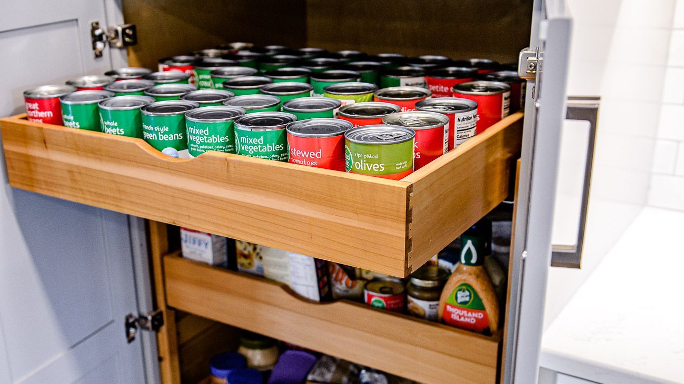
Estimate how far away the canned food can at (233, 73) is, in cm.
128.3
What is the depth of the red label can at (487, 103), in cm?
103.8
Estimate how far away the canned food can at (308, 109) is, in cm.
104.3
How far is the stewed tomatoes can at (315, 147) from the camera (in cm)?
88.8
